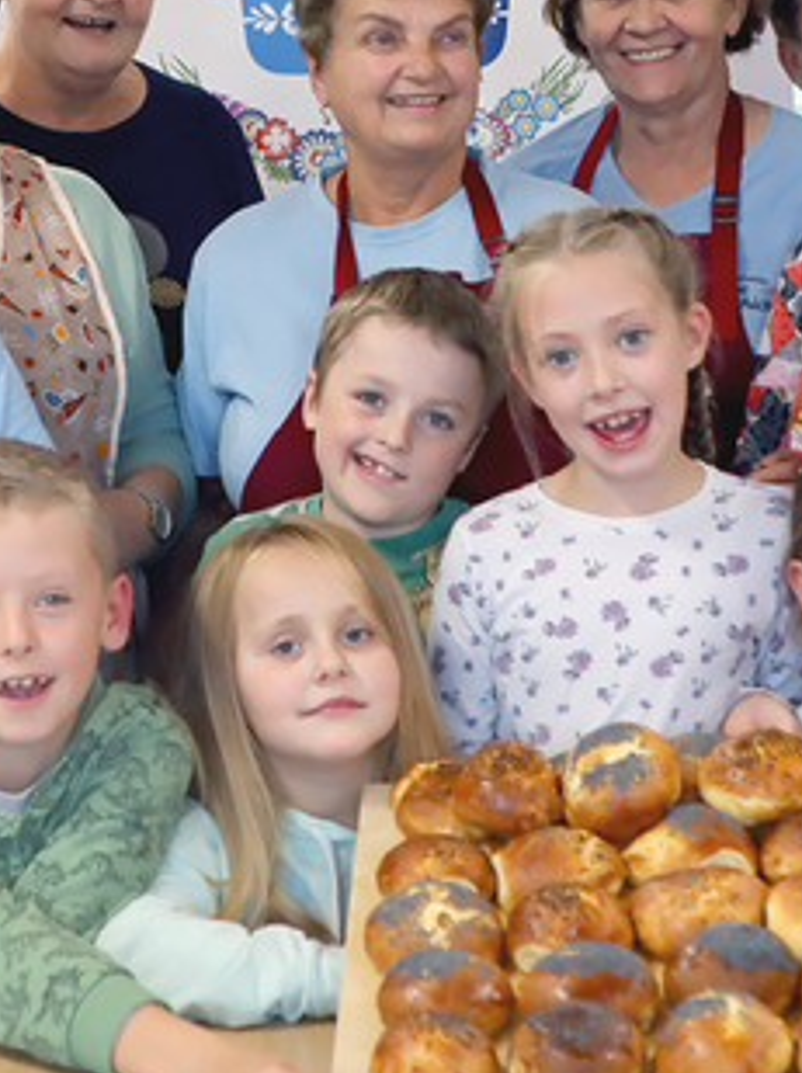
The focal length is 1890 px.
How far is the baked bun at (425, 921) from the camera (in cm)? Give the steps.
Opposite edges: (364, 931), (501, 918)
Real span ≈ 8.7 cm
Span in the image = √((501 - 364)² + (931 - 918)²) = 138 px
Depth = focal length × real span / span in the image = 1890 × 8.7 / 138 = 119.2 cm
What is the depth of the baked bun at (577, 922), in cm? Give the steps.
Opposite edges: (505, 937), (627, 910)
Real span ≈ 7.9 cm
Span in the image = √((627 - 505)² + (937 - 910)²) = 125 px
Depth = focal length × real span / span in the image = 1890 × 7.9 / 125 = 119.4 cm
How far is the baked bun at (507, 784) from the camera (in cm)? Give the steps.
Opposite edges: (454, 789), (560, 789)
Real span ≈ 7.5 cm
Span in the image = 560 - 454 = 106 px
Depth = focal length × real span / span in the image = 1890 × 7.5 / 106 = 133.7 cm
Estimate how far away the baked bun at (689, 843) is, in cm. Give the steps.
Opposite edges: (622, 852), (754, 842)
Real span ≈ 8.9 cm
Span in the image = √((754 - 622)² + (852 - 842)²) = 132 px
Depth = focal length × real span / span in the image = 1890 × 8.9 / 132 = 127.4 cm
